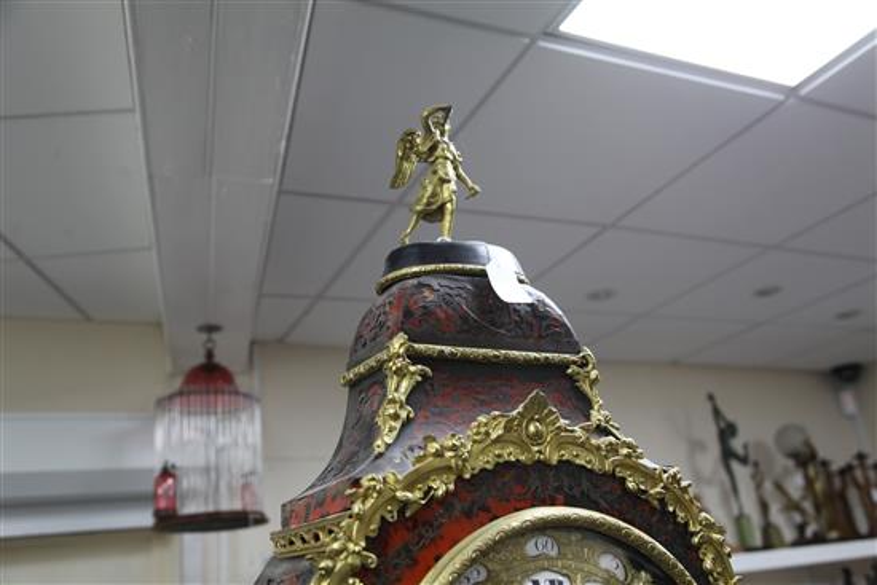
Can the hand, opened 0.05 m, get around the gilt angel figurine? Nope.
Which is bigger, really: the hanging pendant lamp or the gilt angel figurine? The hanging pendant lamp.
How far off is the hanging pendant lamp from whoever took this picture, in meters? ~2.29 m.
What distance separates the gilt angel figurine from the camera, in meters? ~1.23 m.
